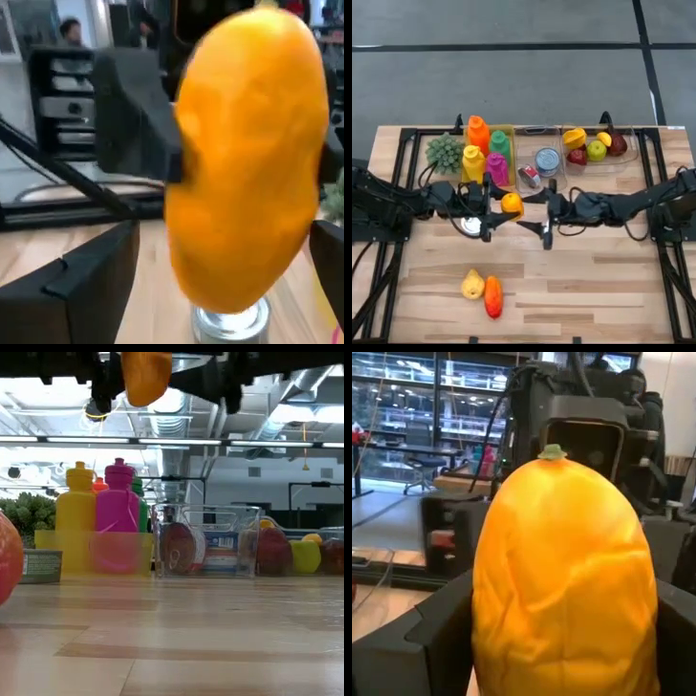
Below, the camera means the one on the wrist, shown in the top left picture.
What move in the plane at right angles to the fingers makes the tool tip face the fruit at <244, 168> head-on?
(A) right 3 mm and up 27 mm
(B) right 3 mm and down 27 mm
A
